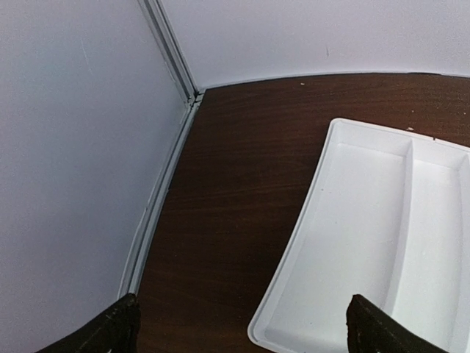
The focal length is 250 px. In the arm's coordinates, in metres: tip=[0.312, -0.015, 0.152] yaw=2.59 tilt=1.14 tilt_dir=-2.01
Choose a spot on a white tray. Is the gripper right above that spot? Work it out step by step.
White tray: at (380, 233)
Going straight down, the gripper lands at: (277, 336)
Offset right in the picture: about 0.115 m
Offset up in the picture: about 0.090 m
Picture right, in the arm's axes = (cos(yaw), sin(yaw)) = (cos(2.59), sin(2.59)) = (-0.852, 0.524)
Picture up, in the arm's axes = (-sin(yaw), cos(yaw)) = (-0.524, -0.852)
Move = offset right * picture right + offset up * picture up = 0.115 * (-0.852, 0.524) + 0.090 * (-0.524, -0.852) = (-0.145, -0.016) m
Target = tip + move = (0.312, -0.015) + (-0.145, -0.016) = (0.167, -0.031) m
Length of the move = sqrt((-0.145)^2 + (-0.016)^2) = 0.146 m
Lined up (within 0.02 m)? 0.146 >= 0.02, so no
